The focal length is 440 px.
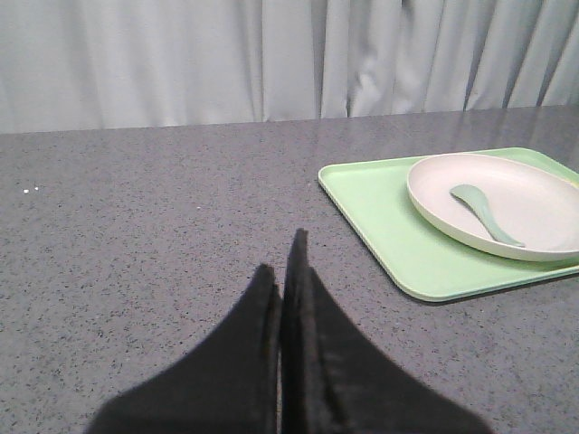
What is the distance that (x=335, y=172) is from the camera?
2.032 ft

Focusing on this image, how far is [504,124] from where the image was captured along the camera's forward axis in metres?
0.849

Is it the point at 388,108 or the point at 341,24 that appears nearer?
the point at 341,24

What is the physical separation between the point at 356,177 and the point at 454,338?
0.281 metres

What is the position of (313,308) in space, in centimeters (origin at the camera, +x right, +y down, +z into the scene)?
(0.5, 2.4, 9.3)

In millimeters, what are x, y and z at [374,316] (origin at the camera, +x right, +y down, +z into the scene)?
(75, 107, 396)

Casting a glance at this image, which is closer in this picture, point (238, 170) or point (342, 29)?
point (238, 170)

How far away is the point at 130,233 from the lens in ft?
1.575

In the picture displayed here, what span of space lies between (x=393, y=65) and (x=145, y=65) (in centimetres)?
43.1

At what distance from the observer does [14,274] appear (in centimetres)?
41.6

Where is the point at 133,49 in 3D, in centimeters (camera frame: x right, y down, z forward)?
(-23.5, -22.1, 66.9)

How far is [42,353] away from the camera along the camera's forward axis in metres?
0.344

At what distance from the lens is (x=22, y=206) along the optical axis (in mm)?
511

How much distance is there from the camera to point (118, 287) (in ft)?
1.339

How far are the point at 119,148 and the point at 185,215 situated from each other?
0.211 m

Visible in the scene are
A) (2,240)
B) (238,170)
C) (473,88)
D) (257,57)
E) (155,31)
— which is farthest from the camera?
(473,88)

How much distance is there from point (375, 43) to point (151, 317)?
1.985 ft

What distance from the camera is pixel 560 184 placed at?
1.926ft

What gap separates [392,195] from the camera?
0.580 meters

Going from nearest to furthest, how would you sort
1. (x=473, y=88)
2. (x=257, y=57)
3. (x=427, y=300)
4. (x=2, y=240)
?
(x=427, y=300)
(x=2, y=240)
(x=257, y=57)
(x=473, y=88)

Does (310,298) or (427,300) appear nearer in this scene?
(310,298)

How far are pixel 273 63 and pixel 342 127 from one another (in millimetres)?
163

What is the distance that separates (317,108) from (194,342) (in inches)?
21.34
